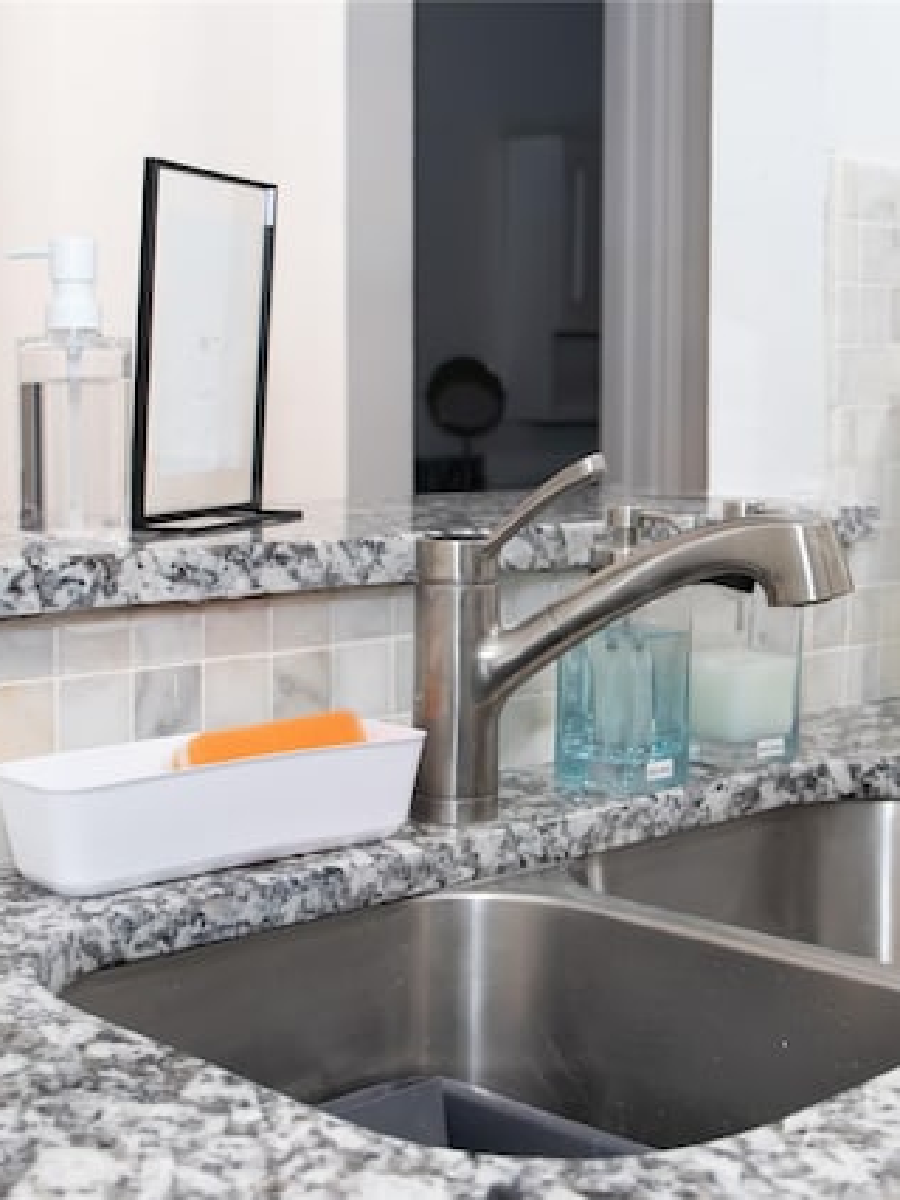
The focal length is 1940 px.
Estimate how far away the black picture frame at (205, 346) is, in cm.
126.3
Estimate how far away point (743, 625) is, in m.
1.380
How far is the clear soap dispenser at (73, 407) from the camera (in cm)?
123.1
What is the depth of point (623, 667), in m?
1.281
